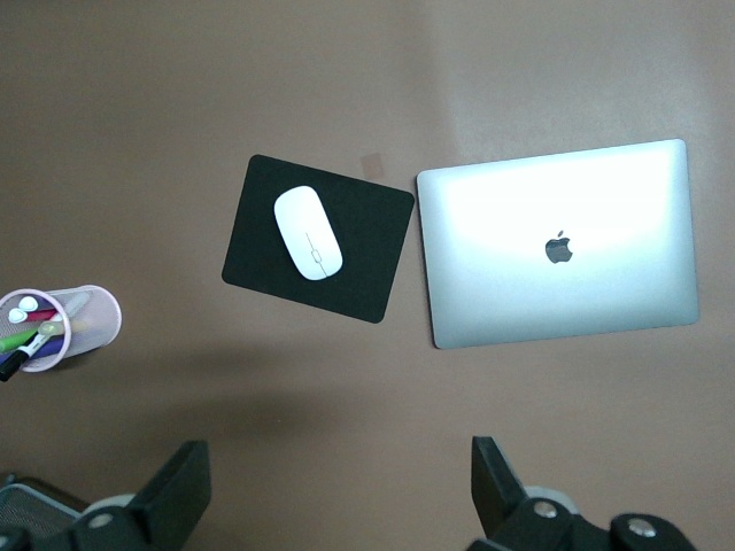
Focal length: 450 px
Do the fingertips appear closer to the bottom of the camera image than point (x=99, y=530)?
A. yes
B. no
B
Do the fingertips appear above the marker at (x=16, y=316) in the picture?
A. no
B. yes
A
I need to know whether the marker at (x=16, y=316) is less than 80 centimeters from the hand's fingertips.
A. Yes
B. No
A
